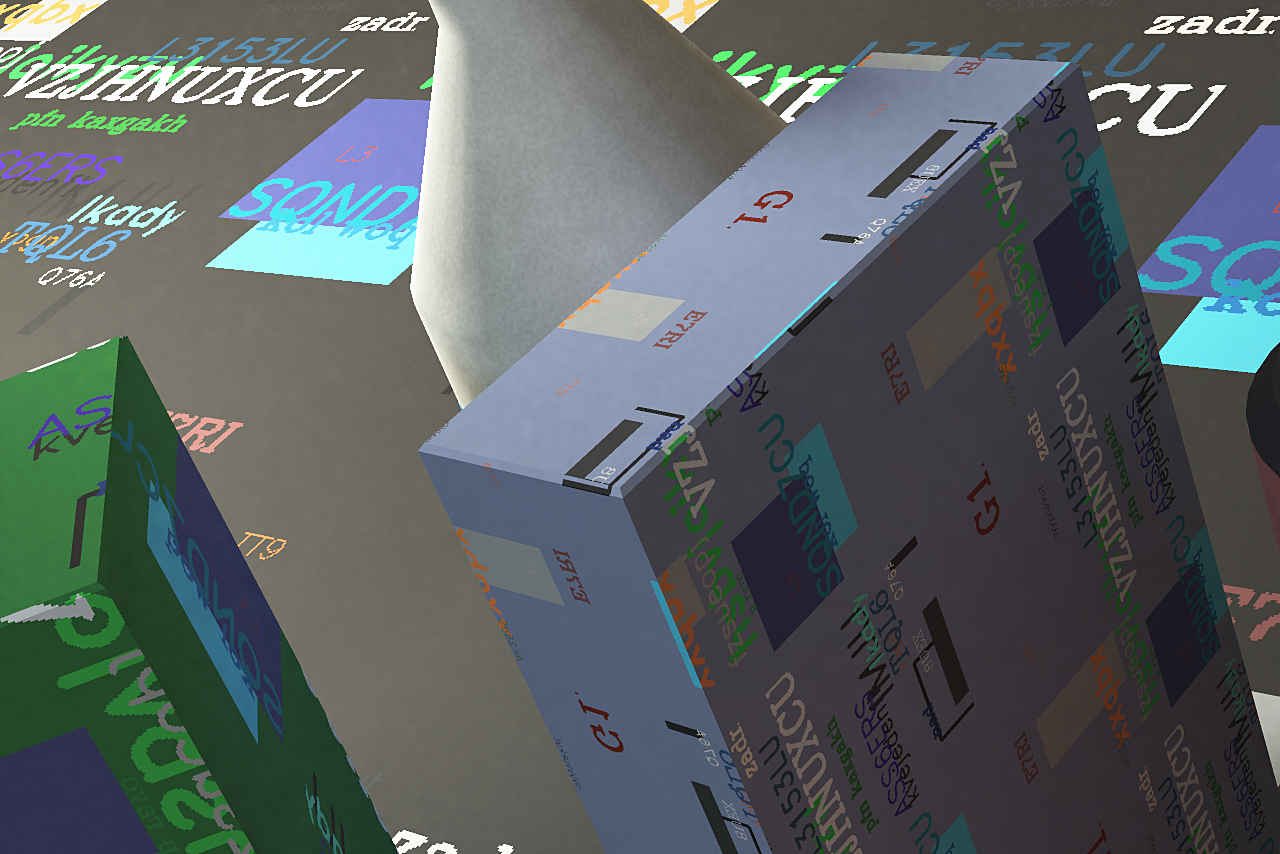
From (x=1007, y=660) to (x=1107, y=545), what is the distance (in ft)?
0.084

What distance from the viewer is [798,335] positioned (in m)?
0.297

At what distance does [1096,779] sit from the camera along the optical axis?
1.173 ft

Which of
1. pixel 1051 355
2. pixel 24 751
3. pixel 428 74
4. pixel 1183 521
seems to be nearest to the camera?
pixel 24 751

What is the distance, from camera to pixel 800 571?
11.96 inches

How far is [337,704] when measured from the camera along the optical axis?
1.852 ft

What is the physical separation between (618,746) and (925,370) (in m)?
0.062

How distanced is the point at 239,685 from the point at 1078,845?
0.121 m

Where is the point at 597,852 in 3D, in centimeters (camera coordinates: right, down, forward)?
(-0.8, 8.4, 49.2)

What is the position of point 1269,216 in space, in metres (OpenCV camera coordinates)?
(0.152, -0.051, 0.602)

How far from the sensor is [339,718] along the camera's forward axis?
0.560m

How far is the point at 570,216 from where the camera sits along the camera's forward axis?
36.9cm

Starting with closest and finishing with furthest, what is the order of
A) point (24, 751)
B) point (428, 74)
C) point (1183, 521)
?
point (24, 751)
point (1183, 521)
point (428, 74)

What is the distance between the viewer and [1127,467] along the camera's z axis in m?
0.352

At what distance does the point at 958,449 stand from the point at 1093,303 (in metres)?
0.033

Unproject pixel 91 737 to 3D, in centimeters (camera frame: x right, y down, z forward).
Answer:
(-6.8, 3.8, 30.8)

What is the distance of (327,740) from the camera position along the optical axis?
1.266 feet

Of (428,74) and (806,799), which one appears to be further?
(428,74)

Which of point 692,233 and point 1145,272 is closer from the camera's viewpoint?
point 692,233

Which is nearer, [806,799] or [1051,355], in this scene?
[806,799]

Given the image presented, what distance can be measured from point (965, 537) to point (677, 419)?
0.056 metres

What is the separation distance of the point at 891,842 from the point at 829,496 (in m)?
0.050

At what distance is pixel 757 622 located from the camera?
29.9cm
